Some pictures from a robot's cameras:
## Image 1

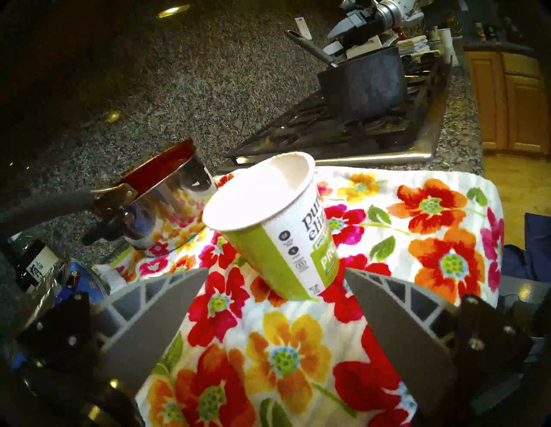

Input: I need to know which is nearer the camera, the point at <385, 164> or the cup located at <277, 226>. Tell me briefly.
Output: It's the cup located at <277, 226>.
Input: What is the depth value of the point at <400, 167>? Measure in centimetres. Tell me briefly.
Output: That's 24.9 centimeters.
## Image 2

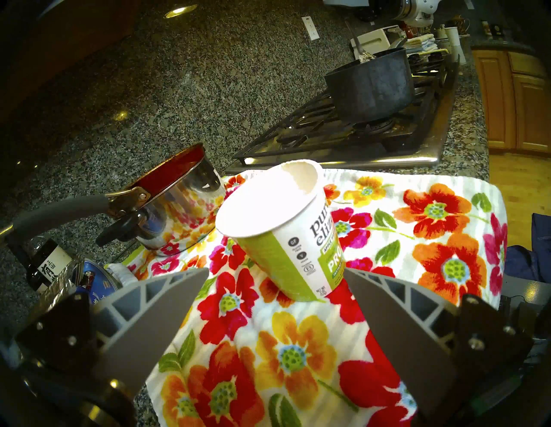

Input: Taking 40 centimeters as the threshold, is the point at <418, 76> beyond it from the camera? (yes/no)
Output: Yes.
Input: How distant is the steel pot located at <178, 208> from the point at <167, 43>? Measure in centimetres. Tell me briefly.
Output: Best guess: 51.7 centimeters.
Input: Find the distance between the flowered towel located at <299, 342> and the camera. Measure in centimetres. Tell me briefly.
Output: 14.9 centimeters, roughly.
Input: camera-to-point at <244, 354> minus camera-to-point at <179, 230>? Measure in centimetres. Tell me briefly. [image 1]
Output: Looks like -17.2 centimeters.
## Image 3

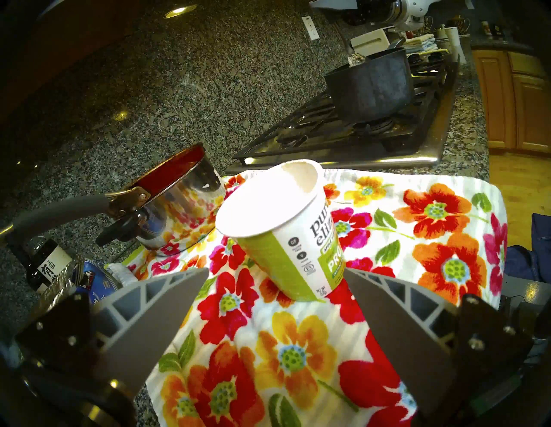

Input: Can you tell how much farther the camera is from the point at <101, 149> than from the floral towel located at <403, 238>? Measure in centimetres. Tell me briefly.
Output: 25.8 centimeters farther.
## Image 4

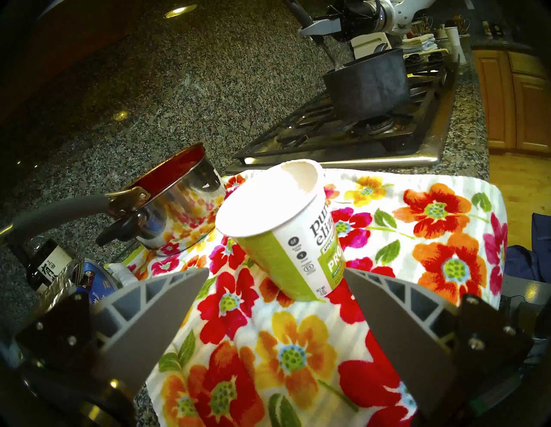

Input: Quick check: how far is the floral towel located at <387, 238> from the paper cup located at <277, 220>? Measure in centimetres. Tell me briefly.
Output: That's roughly 12.2 centimeters.
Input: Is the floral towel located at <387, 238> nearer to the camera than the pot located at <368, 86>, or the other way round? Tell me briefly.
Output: The floral towel, by the look of it.
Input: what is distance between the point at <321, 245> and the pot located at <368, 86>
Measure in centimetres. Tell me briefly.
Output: Approximately 29.1 centimeters.
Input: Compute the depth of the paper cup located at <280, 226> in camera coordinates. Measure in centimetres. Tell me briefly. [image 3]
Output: Roughly 11.9 centimeters.
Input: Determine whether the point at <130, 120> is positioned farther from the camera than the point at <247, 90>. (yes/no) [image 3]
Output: No.
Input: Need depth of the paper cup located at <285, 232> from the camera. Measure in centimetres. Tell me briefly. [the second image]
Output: Maybe 12.3 centimeters.
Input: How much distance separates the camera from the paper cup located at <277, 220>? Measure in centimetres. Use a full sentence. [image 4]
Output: The camera is 11.9 centimeters from the paper cup located at <277, 220>.
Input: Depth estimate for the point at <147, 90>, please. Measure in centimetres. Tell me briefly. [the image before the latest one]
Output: About 48.1 centimeters.
